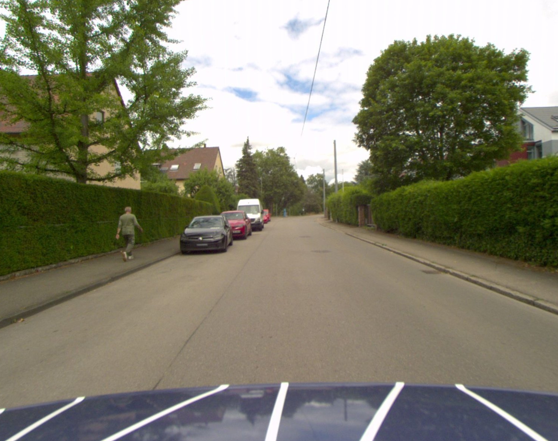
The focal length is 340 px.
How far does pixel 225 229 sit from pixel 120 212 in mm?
3936

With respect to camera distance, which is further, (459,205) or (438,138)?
(438,138)

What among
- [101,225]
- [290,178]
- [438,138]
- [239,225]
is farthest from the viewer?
[290,178]

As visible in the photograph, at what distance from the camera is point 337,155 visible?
37363 millimetres

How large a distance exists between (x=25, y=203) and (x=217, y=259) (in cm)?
584

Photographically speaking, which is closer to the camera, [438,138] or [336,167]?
[438,138]

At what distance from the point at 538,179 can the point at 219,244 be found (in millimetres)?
9810

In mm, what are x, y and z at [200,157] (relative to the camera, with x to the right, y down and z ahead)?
(-12049, -9846, 52843)

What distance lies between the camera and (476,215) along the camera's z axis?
31.4 ft

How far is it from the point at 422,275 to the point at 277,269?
154 inches

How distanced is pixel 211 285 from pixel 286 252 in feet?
19.0

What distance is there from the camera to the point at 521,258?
833 cm

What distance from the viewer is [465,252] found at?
36.1 ft

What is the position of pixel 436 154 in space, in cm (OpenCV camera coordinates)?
(852, -354, 1811)

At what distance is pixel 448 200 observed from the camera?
1122cm

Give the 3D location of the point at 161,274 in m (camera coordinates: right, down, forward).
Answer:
(-3.28, 1.51, 9.63)

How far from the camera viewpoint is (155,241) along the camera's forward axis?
16.1 meters

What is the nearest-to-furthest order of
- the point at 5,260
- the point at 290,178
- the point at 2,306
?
the point at 2,306 < the point at 5,260 < the point at 290,178

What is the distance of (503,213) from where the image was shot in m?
8.51

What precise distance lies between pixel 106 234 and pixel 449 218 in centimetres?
1164

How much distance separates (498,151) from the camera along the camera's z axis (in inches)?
661

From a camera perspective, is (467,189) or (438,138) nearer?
(467,189)

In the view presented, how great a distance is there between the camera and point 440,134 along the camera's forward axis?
20.8 m
